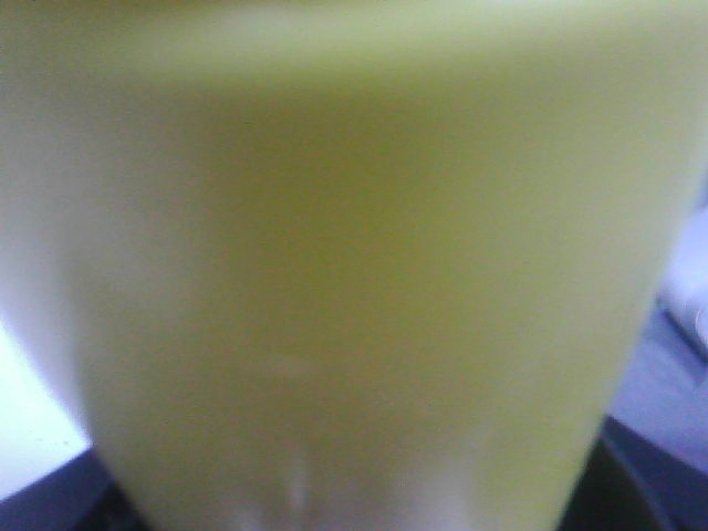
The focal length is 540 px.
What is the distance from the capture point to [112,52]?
0.248 ft

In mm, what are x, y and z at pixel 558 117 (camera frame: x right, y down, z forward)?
(46, -30, 120)

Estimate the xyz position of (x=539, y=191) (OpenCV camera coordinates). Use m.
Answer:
(0.034, -0.011, 0.100)

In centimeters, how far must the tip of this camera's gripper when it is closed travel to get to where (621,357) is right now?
11.8

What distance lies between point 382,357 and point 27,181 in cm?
4.7

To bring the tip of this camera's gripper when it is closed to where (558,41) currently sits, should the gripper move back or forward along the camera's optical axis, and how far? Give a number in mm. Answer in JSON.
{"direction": "forward", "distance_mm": 42}

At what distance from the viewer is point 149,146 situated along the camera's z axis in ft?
0.200

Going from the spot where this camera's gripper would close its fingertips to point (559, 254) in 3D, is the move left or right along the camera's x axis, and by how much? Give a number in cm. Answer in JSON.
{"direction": "right", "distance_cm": 4.3}

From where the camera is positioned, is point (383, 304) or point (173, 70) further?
point (173, 70)

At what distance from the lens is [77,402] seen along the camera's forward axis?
7.0 cm

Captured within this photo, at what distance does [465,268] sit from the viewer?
0.249 ft

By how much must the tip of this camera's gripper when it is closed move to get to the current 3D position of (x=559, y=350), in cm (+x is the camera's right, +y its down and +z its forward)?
(5.7, -0.4, 4.2)

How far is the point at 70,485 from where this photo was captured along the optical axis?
63mm

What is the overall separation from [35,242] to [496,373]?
6.6 centimetres

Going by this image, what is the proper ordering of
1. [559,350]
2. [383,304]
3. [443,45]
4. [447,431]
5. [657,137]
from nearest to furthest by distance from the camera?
[383,304], [447,431], [443,45], [559,350], [657,137]

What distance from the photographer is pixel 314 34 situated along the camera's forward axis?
122 millimetres

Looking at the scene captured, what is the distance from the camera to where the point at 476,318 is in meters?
0.089

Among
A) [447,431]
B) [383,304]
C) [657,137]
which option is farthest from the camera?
[657,137]

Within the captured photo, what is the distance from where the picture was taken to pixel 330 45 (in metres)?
0.119

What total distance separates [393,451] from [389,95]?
4.4 centimetres

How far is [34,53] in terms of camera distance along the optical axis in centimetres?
6.4

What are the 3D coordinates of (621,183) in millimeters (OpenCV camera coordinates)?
(92, -24, 188)

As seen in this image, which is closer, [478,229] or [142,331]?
[142,331]

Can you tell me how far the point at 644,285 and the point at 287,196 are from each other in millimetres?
191

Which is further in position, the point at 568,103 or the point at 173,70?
the point at 568,103

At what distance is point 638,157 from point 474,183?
149mm
